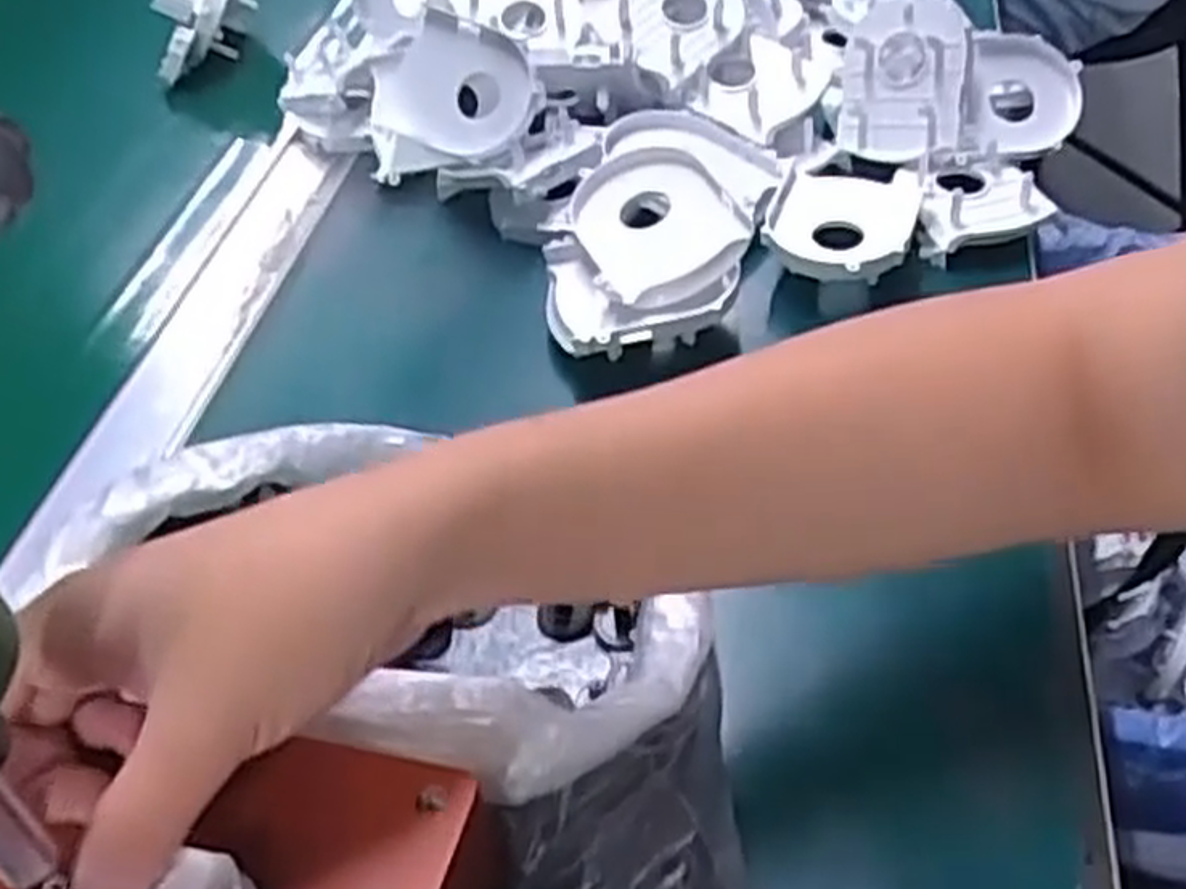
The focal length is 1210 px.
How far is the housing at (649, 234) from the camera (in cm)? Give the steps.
Opposite edges: (664, 110), (664, 350)
Actual size ~ 11.0 cm
Size in pixels = 350 - 110 = 240 px
Distance from the camera = focal length * actual size / size in pixels = 1210 * 11.0 / 240 = 55.5 cm
